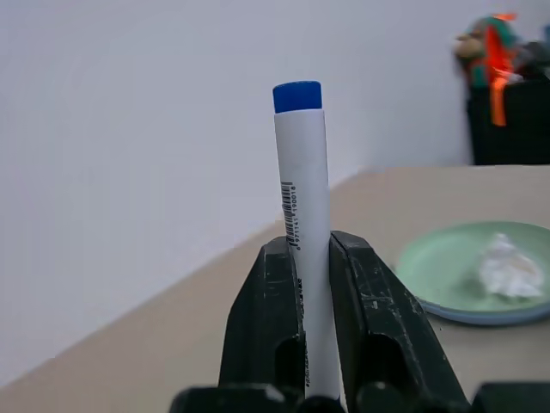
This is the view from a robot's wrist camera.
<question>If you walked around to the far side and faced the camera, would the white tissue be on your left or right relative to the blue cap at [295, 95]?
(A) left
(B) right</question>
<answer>A</answer>
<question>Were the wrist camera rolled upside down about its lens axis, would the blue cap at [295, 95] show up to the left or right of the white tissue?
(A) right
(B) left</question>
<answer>A</answer>
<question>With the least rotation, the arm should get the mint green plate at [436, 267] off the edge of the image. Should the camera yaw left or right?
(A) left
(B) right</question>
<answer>A</answer>
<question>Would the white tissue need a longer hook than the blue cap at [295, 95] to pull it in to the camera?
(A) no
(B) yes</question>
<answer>B</answer>
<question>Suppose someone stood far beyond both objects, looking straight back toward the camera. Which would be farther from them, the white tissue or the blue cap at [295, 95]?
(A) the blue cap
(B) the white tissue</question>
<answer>A</answer>
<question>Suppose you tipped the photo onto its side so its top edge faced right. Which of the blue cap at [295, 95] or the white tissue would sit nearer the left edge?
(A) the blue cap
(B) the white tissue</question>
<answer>B</answer>
